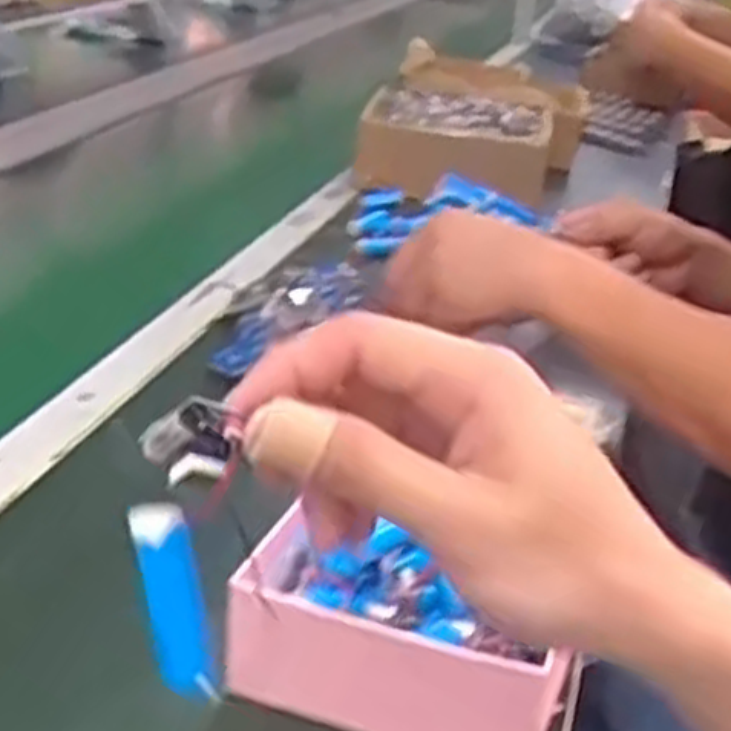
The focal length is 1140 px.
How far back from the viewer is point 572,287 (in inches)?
28.92

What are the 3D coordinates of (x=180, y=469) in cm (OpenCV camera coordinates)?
(-4.7, 2.7, 29.7)

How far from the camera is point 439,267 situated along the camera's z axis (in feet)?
2.56

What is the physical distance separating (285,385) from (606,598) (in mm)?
100

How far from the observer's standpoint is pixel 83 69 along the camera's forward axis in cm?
181.1

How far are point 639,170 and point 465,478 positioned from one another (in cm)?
108.7

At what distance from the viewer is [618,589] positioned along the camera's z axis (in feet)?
0.96

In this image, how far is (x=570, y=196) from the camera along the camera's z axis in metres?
1.25

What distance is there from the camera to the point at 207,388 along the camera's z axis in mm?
742

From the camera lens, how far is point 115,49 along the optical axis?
175.5 centimetres

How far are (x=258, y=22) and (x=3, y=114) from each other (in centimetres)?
77.8

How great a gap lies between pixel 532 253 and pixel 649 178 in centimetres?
60.3

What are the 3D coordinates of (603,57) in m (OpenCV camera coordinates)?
(0.350, -0.454, 1.668)

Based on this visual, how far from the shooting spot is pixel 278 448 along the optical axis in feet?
0.97

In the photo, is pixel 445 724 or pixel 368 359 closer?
pixel 368 359

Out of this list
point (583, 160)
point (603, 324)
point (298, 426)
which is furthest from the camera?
point (583, 160)

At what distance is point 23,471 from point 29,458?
16mm

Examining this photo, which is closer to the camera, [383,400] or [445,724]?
[383,400]

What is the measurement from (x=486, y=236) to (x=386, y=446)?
49.3 centimetres

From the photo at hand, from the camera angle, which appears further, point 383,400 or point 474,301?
point 474,301

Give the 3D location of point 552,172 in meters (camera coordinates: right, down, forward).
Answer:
(0.203, -0.210, 1.232)

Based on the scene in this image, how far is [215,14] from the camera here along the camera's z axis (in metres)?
2.09

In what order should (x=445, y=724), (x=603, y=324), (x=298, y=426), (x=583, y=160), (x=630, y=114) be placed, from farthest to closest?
(x=630, y=114) > (x=583, y=160) > (x=603, y=324) > (x=445, y=724) > (x=298, y=426)
